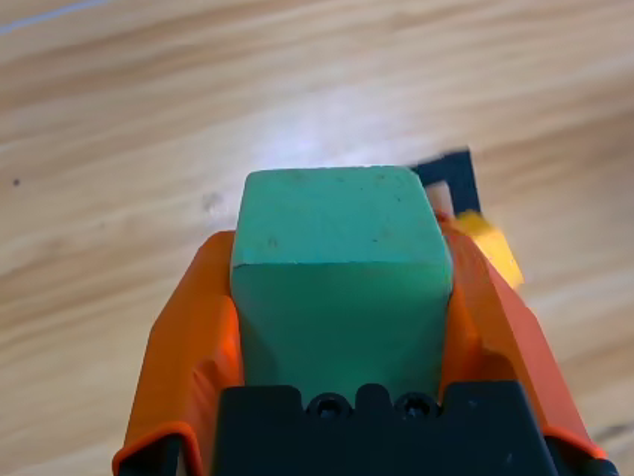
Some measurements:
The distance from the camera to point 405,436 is 0.07 meters.
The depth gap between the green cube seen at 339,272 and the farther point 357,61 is 0.27 meters.
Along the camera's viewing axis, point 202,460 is 0.09 meters out.
